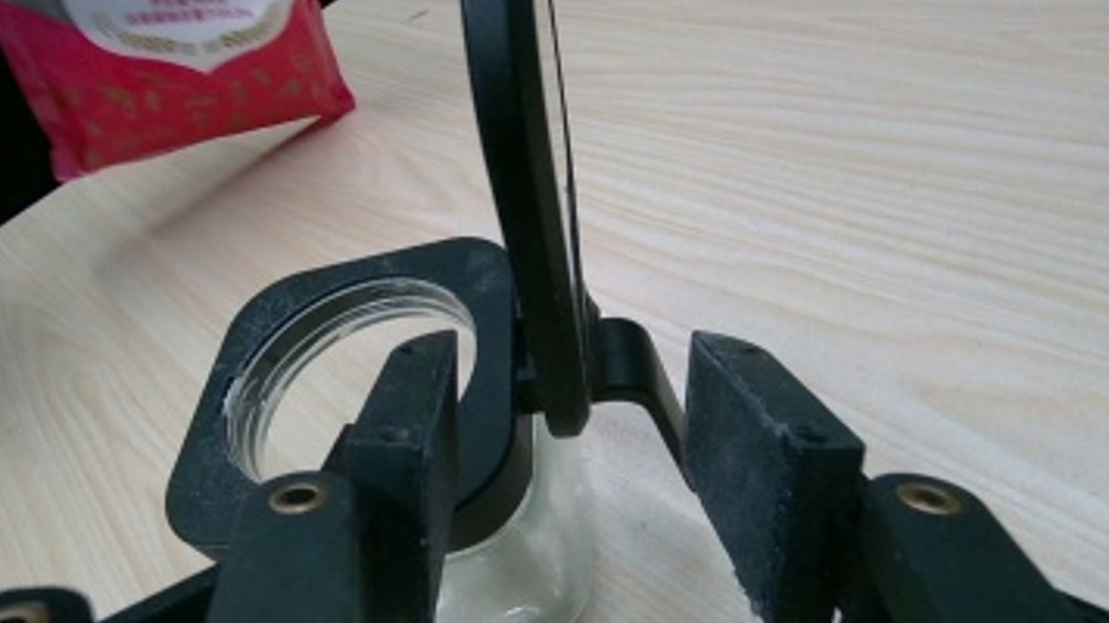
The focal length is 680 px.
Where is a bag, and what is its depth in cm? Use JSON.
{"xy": [166, 57], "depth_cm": 32.9}
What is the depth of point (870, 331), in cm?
21.1
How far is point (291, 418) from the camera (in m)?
0.255
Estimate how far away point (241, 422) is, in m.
0.152
